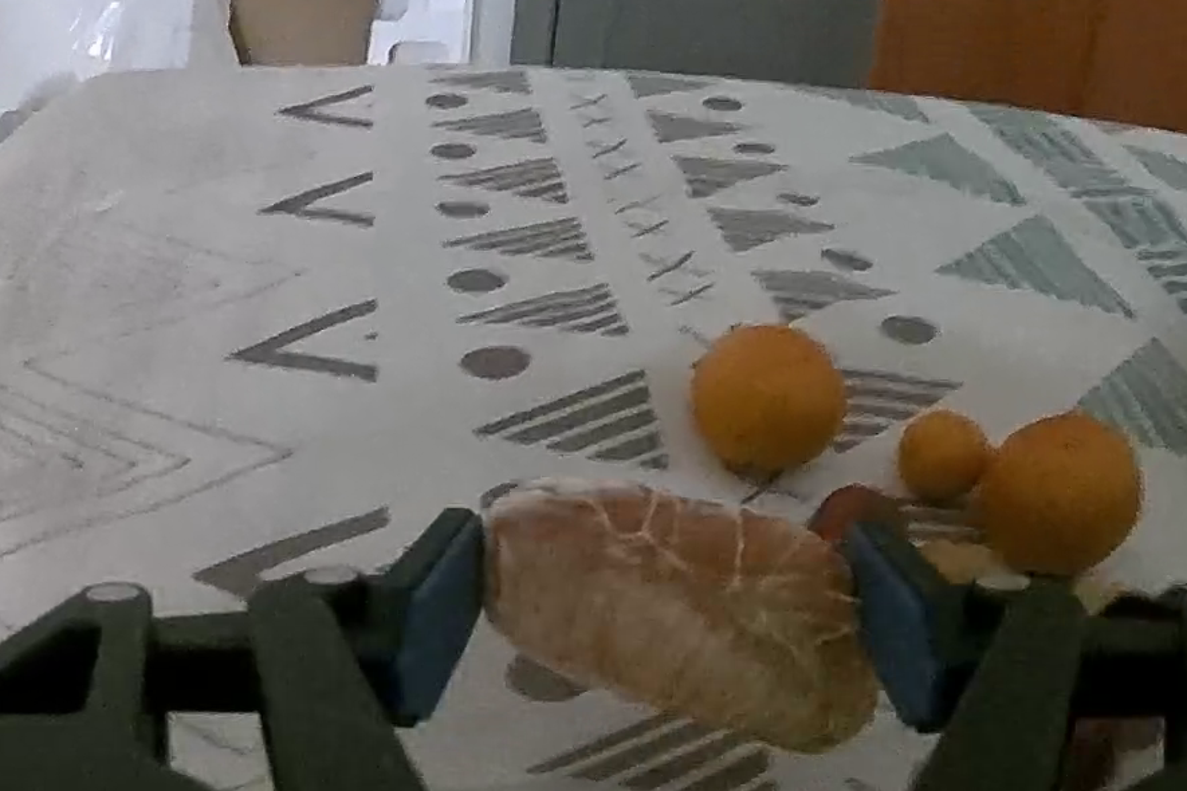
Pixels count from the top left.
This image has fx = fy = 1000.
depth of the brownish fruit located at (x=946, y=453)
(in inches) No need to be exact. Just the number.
9

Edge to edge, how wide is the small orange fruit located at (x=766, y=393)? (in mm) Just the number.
37

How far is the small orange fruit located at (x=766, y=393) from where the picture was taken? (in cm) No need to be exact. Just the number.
24

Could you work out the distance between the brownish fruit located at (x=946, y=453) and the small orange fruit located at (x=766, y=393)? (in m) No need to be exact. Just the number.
0.05

